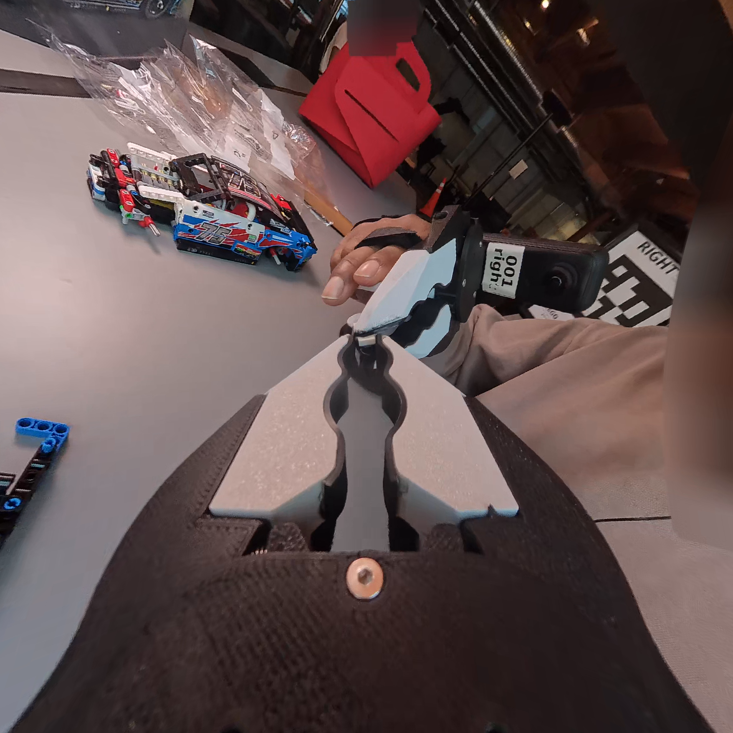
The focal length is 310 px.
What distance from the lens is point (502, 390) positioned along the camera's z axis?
0.348 meters

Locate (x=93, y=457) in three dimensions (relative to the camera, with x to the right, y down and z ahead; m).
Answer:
(-0.174, 0.058, 0.197)

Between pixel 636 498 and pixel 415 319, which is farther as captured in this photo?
pixel 636 498

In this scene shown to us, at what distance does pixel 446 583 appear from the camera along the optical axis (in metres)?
0.050

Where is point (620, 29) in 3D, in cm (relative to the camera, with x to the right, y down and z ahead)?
(220.0, -291.8, 267.7)

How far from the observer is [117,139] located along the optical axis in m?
0.385

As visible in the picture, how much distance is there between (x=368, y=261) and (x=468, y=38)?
6.530 meters

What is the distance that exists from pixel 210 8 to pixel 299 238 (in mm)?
766

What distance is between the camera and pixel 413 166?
283.9cm

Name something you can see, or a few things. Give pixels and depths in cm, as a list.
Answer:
- counter (158, 337): 27.2 cm
- partly built lego car (198, 210): 33.9 cm

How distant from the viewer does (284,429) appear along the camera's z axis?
0.083m

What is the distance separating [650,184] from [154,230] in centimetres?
664.4

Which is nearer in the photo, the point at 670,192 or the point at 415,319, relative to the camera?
the point at 415,319

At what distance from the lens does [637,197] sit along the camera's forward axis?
4.747m

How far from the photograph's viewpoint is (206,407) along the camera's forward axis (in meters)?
0.263

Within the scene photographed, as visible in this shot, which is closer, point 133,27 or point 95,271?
point 95,271

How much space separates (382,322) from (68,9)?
61.3 cm

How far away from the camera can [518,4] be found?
4.013 meters
